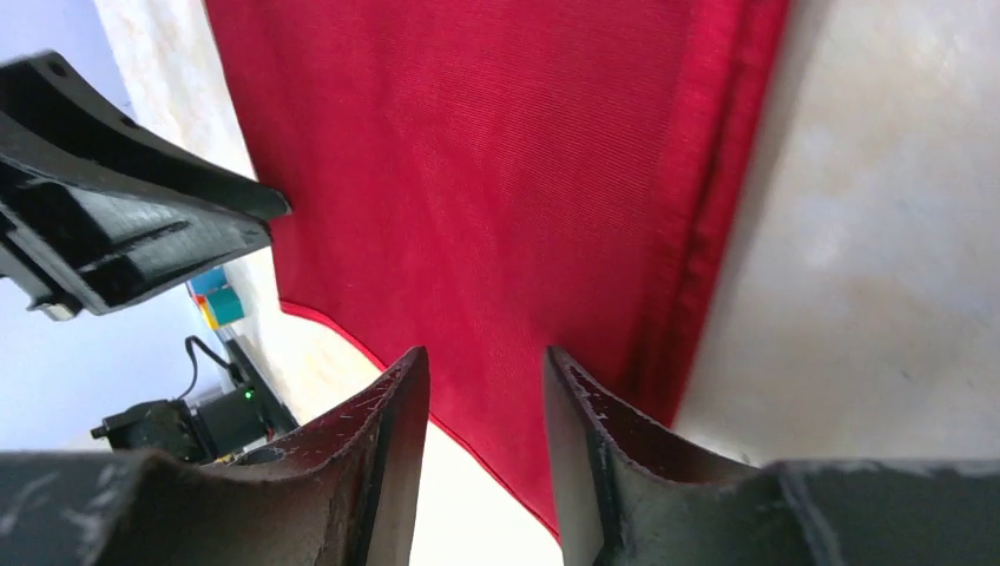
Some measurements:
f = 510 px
remaining stroke from fingertips to the red cloth at (498, 142) (cm) ... 3.3
TCP lateral offset to the red cloth at (498, 142) (cm; count left as positive) ... -0.4
